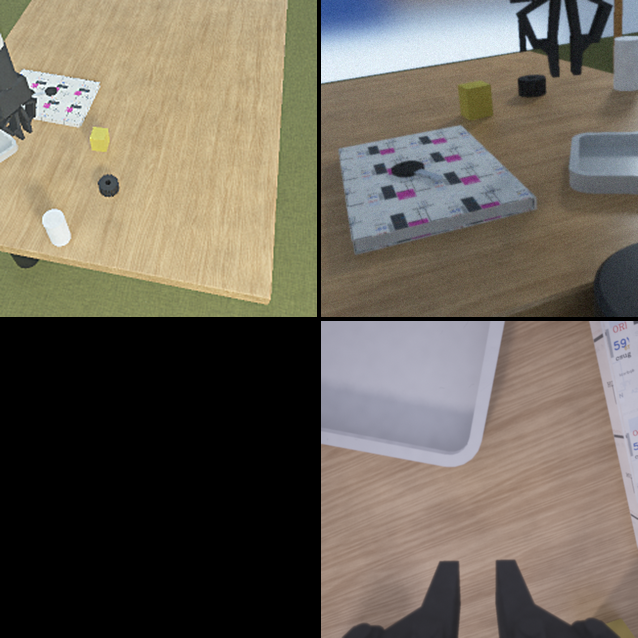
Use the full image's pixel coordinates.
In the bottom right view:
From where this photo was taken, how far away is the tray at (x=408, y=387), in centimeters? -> 12.8 centimeters
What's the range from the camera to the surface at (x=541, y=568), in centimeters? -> 16.1 centimeters
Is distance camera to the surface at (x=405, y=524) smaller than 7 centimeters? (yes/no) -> No
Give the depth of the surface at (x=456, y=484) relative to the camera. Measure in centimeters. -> 14.6 centimeters
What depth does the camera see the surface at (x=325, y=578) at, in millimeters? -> 162 millimeters
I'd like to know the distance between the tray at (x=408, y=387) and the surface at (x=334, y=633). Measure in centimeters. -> 18.2 centimeters
